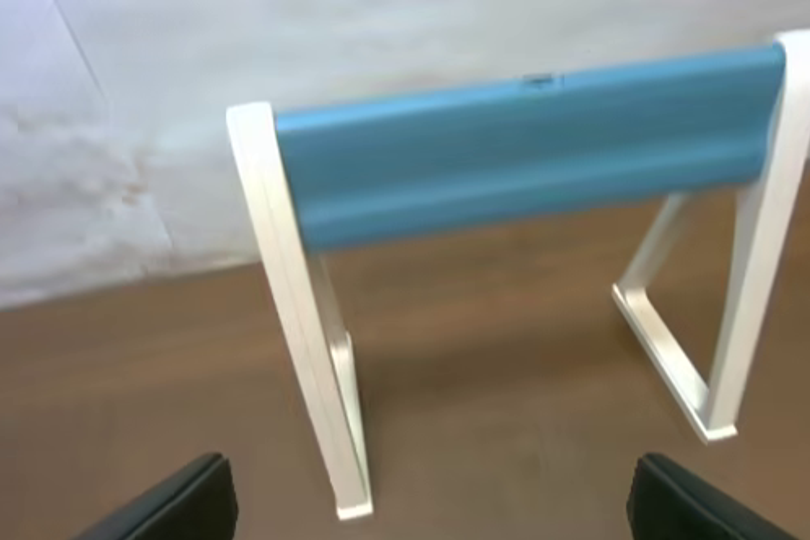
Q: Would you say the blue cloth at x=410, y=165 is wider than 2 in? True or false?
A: True.
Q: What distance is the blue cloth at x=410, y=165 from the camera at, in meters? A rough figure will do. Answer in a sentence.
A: The range from the camera to the blue cloth at x=410, y=165 is 0.26 m.
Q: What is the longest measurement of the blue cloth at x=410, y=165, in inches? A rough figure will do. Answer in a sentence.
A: The estimate for the length of the blue cloth at x=410, y=165 is 10 in.
